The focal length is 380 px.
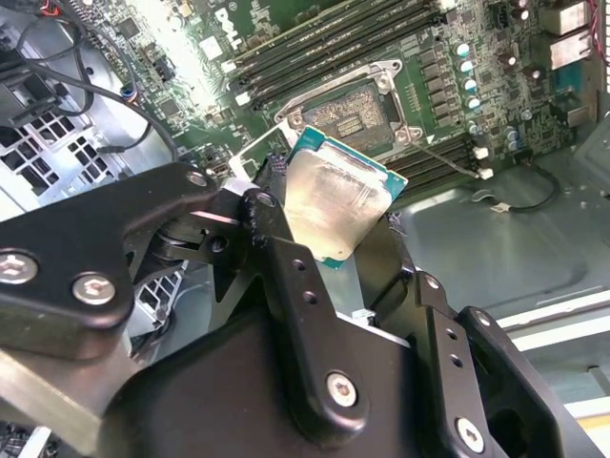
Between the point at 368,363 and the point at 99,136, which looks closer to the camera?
the point at 368,363

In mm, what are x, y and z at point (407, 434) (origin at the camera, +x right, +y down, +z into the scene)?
(19, 38, 68)

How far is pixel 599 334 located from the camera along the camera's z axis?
0.21 m

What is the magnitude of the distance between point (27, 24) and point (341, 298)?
0.29 m

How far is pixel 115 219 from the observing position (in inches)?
3.04

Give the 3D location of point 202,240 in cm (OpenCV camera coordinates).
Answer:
(-2.9, 0.4, 10.9)

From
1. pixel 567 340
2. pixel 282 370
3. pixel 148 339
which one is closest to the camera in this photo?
pixel 282 370

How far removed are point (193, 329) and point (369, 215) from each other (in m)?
0.25

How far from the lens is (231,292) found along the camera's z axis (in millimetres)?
102

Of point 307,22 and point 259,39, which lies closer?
point 307,22

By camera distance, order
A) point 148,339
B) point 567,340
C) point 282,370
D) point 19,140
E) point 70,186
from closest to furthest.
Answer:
1. point 282,370
2. point 567,340
3. point 19,140
4. point 70,186
5. point 148,339

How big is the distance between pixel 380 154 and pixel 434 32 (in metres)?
0.09

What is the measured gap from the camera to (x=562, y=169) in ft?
0.94

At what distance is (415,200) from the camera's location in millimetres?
337

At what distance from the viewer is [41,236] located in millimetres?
65

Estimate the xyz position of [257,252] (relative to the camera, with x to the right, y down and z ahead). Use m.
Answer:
(-0.011, 0.006, 0.093)

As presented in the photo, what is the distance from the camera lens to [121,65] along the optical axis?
27.6 cm

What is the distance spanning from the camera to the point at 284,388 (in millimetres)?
65

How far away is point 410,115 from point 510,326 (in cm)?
16.8

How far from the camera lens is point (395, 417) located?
0.229 ft

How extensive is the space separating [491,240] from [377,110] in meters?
0.13

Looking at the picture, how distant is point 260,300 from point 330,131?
0.23 metres

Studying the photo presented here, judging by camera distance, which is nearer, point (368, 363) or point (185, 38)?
point (368, 363)
